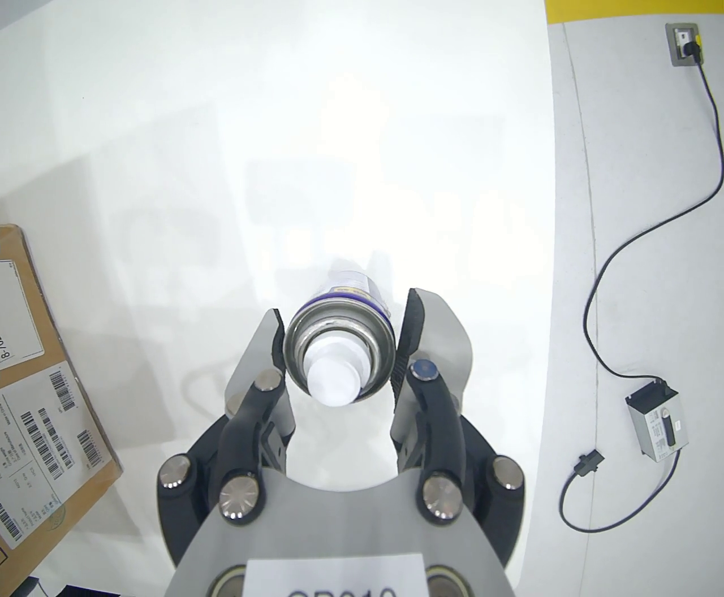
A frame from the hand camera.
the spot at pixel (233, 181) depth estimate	0.175 m
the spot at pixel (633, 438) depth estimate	0.804 m
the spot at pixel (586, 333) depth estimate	0.743 m
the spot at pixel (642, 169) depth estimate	0.653 m
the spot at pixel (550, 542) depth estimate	0.906 m
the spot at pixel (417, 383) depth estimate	0.084 m
